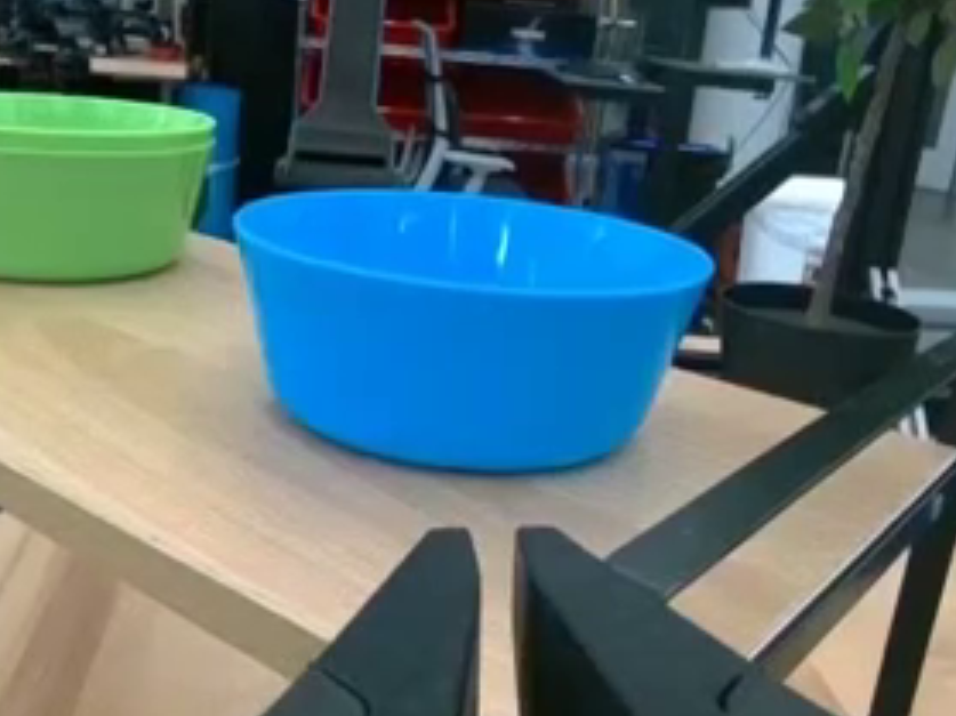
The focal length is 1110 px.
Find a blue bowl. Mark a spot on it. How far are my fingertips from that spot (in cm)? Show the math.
Where the fingertips would meet: at (502, 588), depth ≈ 11.0 cm
Blue bowl: at (471, 316), depth ≈ 22.9 cm
Forward = object depth − fingertip depth = 22.9 − 11.0 = 11.9 cm
Right of the fingertips ≈ 0.5 cm
Down from the fingertips ≈ -3.5 cm
Distance = √(forward² + right² + down²) = √(11.9² + 0.5² + (-3.5)²) = 12.4 cm
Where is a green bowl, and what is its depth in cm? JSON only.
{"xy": [22, 214], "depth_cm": 35.9}
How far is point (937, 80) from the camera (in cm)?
63.4
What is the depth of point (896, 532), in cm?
24.7
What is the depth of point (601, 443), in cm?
25.7
